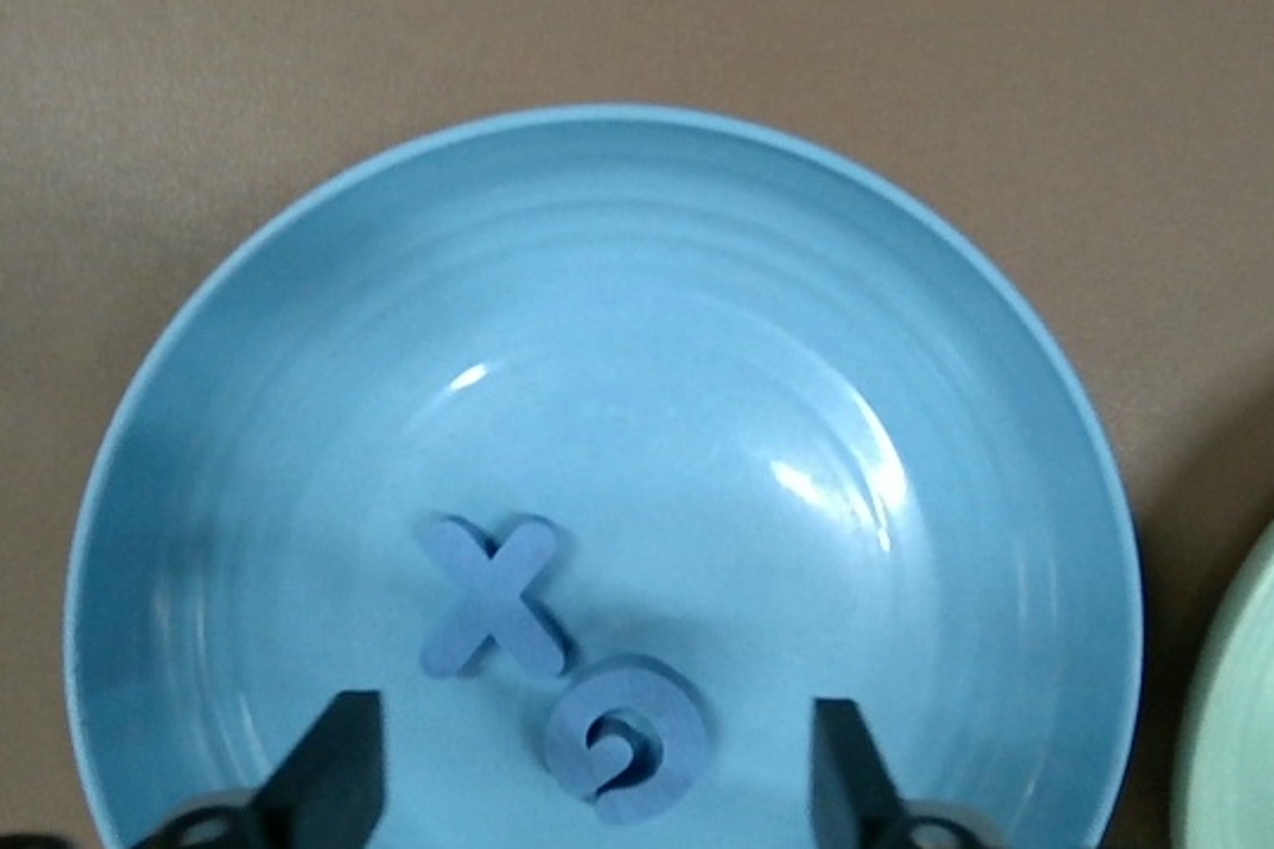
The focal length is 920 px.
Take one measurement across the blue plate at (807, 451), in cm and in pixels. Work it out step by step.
Actual size ≈ 18.7 cm
Edge pixels: (77, 537), (1130, 537)
Size in the image = 1130 - 77 = 1053 px
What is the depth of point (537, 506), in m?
0.18
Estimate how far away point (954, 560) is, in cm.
18.2
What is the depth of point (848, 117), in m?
0.19
